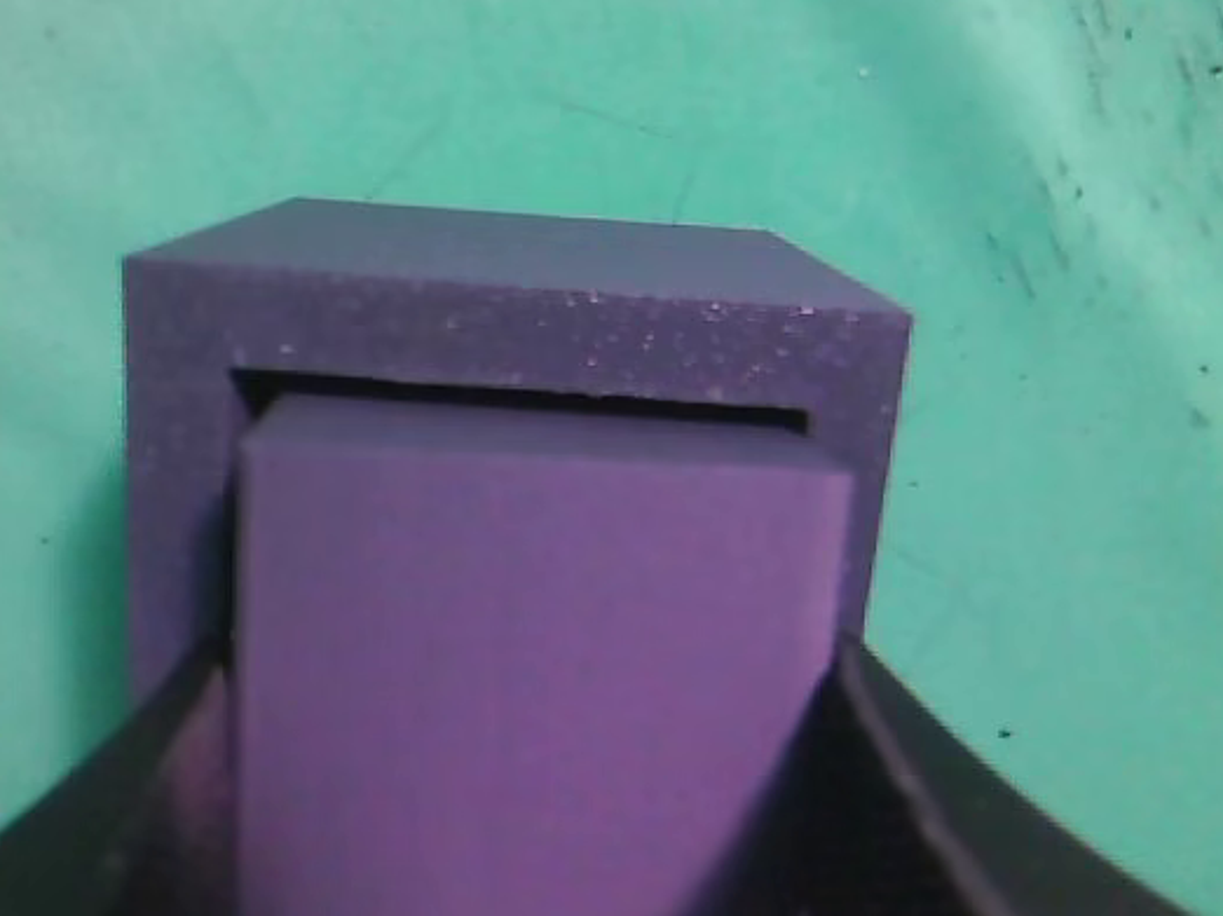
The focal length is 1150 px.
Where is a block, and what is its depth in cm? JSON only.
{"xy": [535, 636], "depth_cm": 10.5}
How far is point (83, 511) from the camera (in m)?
0.210
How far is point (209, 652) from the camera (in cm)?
11.5
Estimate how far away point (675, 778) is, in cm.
10.8
